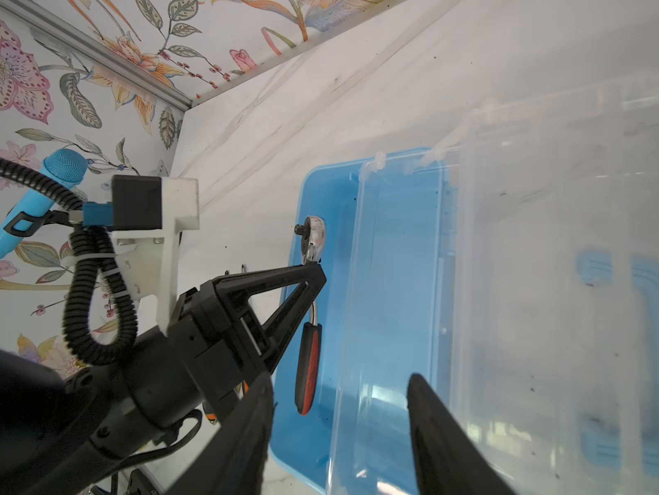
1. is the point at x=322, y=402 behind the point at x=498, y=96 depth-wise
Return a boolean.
True
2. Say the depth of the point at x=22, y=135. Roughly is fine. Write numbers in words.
Fifty-four centimetres
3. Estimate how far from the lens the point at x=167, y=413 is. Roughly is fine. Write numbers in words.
Seventeen centimetres
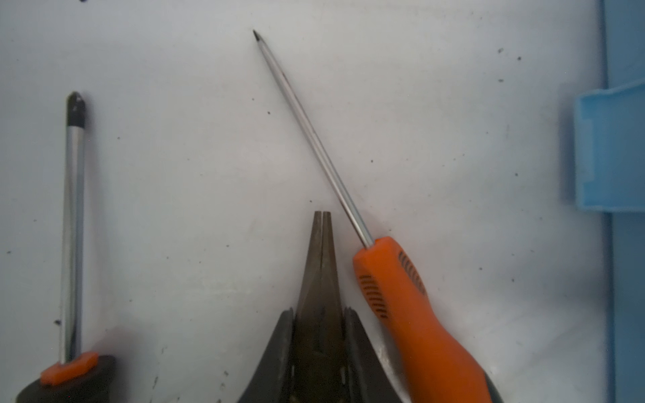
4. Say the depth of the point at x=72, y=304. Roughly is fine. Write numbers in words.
Nine centimetres
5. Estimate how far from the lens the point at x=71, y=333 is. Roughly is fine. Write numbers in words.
Nine centimetres
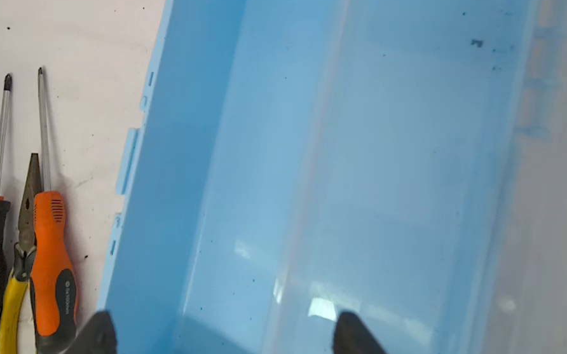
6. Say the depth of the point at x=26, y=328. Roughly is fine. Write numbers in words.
Thirty-three centimetres
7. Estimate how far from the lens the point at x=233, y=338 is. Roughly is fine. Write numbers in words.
Twenty-six centimetres
